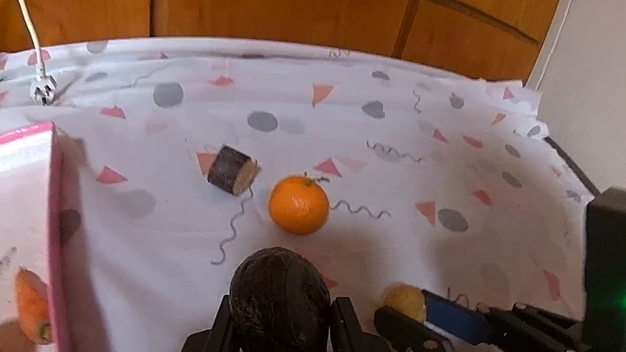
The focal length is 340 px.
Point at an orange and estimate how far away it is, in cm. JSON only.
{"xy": [298, 200], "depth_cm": 21.7}
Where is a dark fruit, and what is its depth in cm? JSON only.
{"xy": [280, 298], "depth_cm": 9.8}
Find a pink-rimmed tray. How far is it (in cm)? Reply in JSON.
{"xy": [3, 212], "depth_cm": 18.4}
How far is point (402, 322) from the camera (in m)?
0.165
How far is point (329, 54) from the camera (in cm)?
45.9
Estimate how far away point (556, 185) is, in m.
0.376
